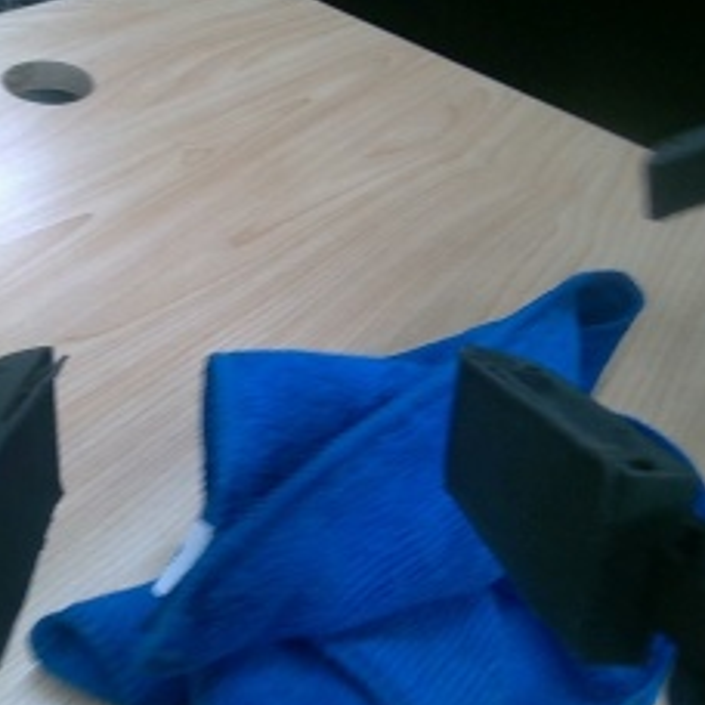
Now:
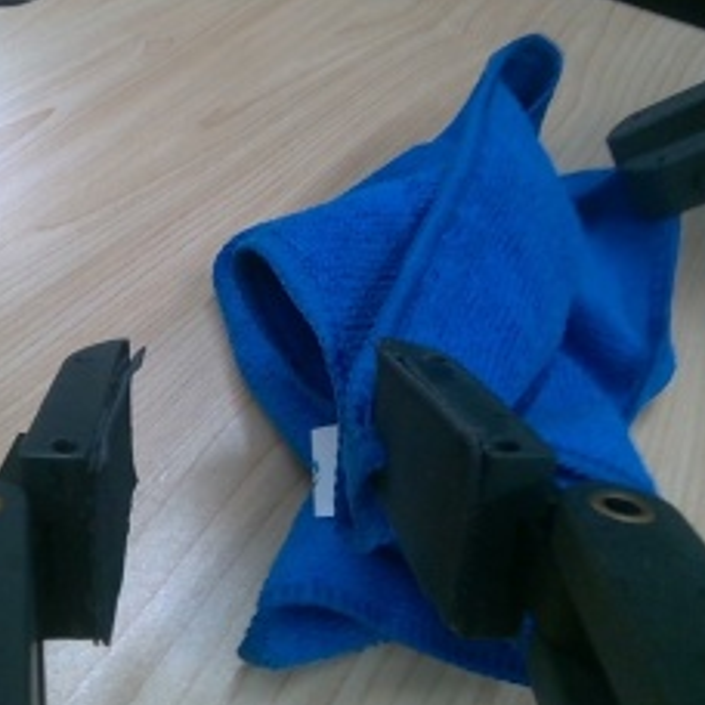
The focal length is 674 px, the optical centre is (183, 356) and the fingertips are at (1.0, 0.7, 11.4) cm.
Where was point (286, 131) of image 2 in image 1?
[311, 255]
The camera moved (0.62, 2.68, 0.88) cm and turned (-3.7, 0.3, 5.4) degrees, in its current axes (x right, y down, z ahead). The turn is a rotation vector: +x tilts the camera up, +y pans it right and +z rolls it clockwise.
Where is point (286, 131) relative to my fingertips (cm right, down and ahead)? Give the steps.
Same point in image 1: (311, 255)
Lens distortion: small
With the camera's turn undone = (311, 255) rotated by (3.7, -0.3, -5.4) degrees = (297, 199)
Disparity in y = 199 - 131 = 68 px
Pixels from centre = 199 - 356 = -157 px
Depth = (focal length * move down - pixels from centre * move ahead) / disparity = (674 * 2.68 - (-157) * 0.88) / 68 = (1806.32 - (-138.16)) / 68 = 1944.48 / 68 = 28.6 cm
Right of the camera = (x - centre x) * depth / focal length = (286 - 183) * 28.6 / 674 = 4.4 cm
Down from the camera = (y - centre y) * depth / focal length = (131 - 356) * 28.6 / 674 = -9.5 cm
Offset = (right, down, depth) - fingertips = (4.4, -9.5, 28.6) - (1.0, 0.7, 11.4) = (3.4, -10.2, 17.2) cm
Between the fingers? no
